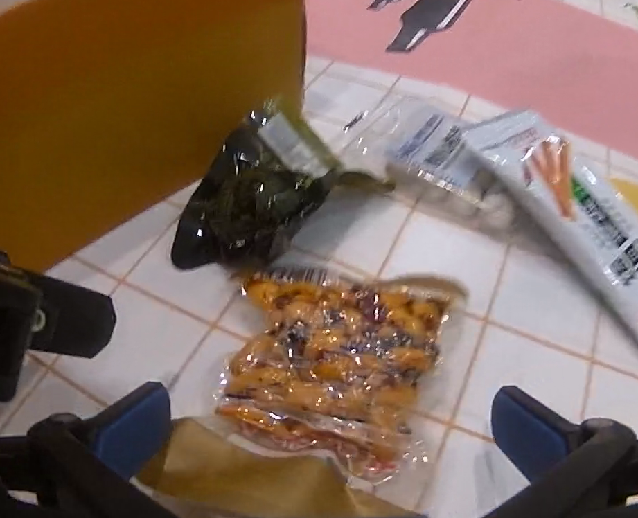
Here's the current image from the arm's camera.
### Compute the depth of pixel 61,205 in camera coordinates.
0.195 meters.

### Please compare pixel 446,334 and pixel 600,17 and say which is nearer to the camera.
Pixel 446,334.

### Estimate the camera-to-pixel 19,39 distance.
0.143 meters.

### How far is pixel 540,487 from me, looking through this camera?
0.066 meters.

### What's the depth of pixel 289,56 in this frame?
0.241 meters.

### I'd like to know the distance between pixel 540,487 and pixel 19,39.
0.189 meters.

